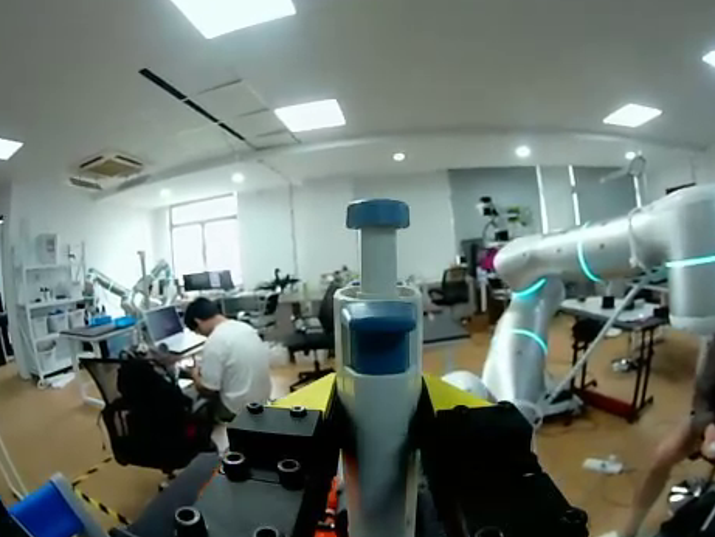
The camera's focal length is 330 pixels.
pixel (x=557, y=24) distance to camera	1.42 m
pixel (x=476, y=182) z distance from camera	5.14 m
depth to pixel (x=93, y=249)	3.96 m
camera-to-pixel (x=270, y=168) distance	4.30 m
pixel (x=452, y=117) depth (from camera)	3.23 m
